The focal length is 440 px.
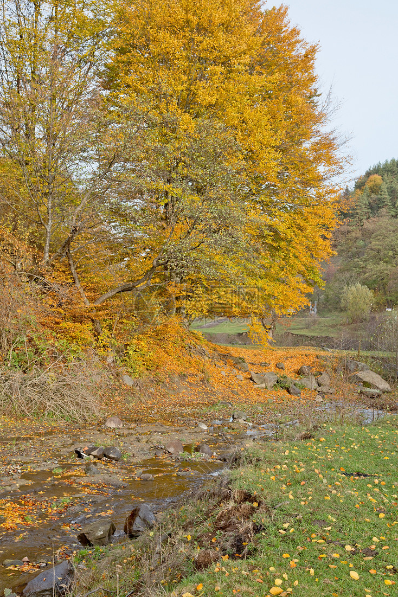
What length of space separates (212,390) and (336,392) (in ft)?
14.7

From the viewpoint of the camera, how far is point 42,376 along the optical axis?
34.5 feet

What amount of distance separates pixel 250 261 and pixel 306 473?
10126 millimetres

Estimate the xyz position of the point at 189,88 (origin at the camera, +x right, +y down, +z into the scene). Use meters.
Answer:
(-0.33, -7.24, 15.21)

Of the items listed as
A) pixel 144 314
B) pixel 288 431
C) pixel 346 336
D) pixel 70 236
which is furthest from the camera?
pixel 346 336

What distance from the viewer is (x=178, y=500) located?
21.9 ft

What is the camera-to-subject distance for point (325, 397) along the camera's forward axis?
1616 cm

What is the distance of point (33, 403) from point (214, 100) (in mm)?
11100

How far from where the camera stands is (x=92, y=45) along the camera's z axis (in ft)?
48.1

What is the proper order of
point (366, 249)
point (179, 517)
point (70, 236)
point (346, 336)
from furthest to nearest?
1. point (366, 249)
2. point (346, 336)
3. point (70, 236)
4. point (179, 517)

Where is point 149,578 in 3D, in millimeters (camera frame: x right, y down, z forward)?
(-462, 2632, 4063)

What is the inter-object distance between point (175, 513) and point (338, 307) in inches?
1824

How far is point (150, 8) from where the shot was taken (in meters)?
14.9

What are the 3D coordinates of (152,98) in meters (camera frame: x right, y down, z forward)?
(-1.48, -6.36, 14.00)

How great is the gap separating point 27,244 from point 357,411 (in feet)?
36.1

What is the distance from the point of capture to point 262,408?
13903 millimetres

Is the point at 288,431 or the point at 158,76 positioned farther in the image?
the point at 158,76

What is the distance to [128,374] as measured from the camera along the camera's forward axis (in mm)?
13913

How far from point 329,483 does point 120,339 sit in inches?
378

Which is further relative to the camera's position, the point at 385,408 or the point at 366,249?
the point at 366,249

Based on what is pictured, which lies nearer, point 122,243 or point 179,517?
point 179,517

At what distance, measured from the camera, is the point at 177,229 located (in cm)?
1422

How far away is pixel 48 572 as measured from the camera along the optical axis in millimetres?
4192
